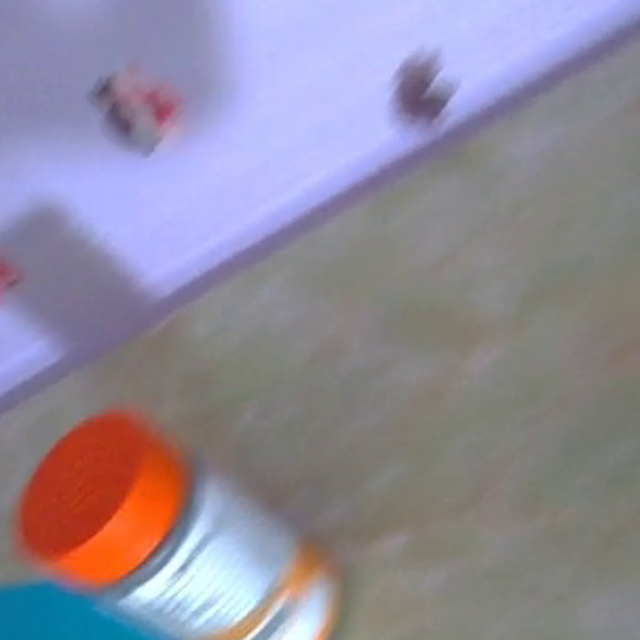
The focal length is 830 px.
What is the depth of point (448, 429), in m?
0.327
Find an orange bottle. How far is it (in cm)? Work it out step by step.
Location: (132, 522)
Opposite edges: (133, 620), (230, 484)
Span in pixels = √((230 − 133)² + (620 − 484)²) = 167 px
Actual span ≈ 5.0 cm
Depth = focal length × actual span ÷ span in pixels = 830 × 5.0 ÷ 167 = 24.9 cm
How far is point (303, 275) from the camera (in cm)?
43.9
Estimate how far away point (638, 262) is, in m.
0.324
